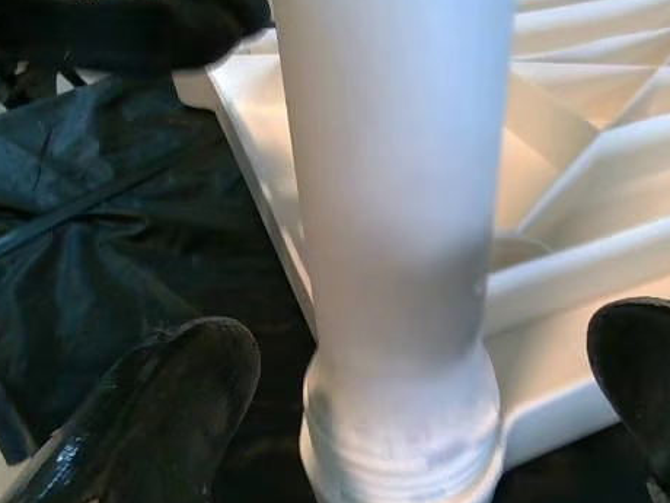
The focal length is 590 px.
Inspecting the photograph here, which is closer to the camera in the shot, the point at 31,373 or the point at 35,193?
the point at 31,373

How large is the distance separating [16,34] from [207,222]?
0.165 meters

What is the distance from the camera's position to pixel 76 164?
35.6 cm

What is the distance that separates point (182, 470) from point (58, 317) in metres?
0.202

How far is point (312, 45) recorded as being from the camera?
8.7 cm

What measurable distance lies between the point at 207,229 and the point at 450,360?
0.635ft

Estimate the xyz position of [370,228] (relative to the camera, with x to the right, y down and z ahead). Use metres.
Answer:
(0.006, -0.004, 0.097)

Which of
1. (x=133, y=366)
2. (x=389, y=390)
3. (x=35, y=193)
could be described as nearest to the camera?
(x=133, y=366)

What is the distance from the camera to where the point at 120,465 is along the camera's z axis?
62 mm

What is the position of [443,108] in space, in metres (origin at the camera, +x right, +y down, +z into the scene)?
(0.016, -0.021, 0.087)

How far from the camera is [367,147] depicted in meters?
0.090

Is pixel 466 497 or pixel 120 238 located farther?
pixel 120 238

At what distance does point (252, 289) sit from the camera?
25.0cm

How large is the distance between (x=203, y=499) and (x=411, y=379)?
0.051 metres

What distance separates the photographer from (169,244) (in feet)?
0.928

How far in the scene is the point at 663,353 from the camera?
78 mm

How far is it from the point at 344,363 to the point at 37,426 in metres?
0.138

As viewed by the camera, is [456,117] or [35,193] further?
[35,193]

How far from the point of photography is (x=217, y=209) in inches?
11.97

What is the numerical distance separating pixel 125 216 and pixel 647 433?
274 millimetres

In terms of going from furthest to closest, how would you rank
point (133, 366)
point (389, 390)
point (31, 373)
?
point (31, 373), point (389, 390), point (133, 366)

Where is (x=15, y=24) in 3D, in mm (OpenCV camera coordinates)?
(-67, -47, 131)

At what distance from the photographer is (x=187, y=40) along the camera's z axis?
128 mm
